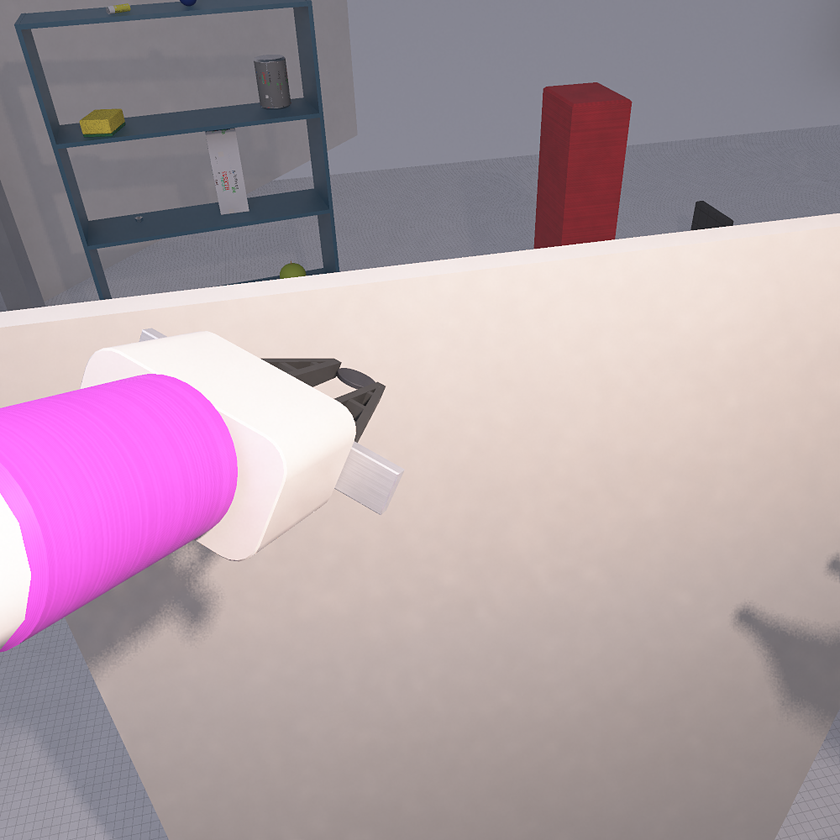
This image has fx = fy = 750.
<question>What's farther from the viewpoint: the coin at [354, 378] or point [679, 317]?</question>
<answer>Point [679, 317]</answer>
<question>please estimate depth for point [276, 523]
Give it in cm.</question>
<answer>21.3 cm</answer>
<question>Need to know the nearer one: point [52, 434] or point [247, 565].</question>
<answer>Point [52, 434]</answer>
<question>How far from the camera would you say point [190, 347] is? Give it in cm.</question>
<answer>23.4 cm</answer>
<question>Give the depth of point [33, 453] relative to the camera. Give it in cm.</question>
<answer>14.7 cm</answer>
